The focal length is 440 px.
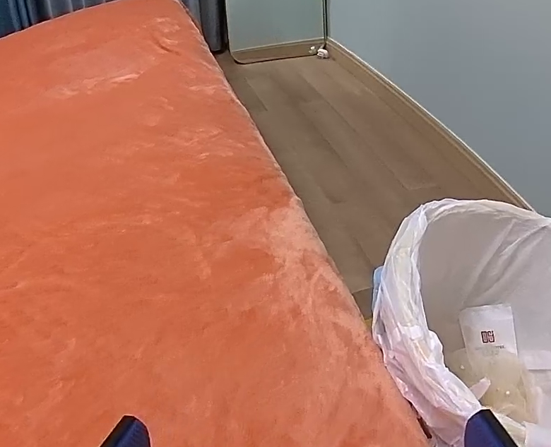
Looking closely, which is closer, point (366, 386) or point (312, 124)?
point (366, 386)

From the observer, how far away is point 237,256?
0.38m

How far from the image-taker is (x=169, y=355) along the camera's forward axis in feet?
1.01

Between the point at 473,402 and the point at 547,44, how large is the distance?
1.03 meters

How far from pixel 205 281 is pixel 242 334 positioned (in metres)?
0.06

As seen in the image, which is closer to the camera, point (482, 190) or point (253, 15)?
point (482, 190)

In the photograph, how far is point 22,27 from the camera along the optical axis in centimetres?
156.3

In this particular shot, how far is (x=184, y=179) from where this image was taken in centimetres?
47.3

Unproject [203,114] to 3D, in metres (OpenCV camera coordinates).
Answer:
(-0.099, -0.152, 0.588)

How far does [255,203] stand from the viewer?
0.44m

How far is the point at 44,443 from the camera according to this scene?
255mm

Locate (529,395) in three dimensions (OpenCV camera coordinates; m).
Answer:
(0.293, 0.189, 0.411)

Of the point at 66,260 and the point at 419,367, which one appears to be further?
the point at 66,260

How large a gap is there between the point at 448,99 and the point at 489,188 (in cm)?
33.7

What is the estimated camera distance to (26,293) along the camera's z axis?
1.193ft

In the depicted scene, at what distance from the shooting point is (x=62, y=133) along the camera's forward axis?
1.922ft

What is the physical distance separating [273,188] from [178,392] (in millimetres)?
249

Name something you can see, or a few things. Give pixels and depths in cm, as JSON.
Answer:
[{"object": "orange bed", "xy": [34, 274], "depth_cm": 38.1}]
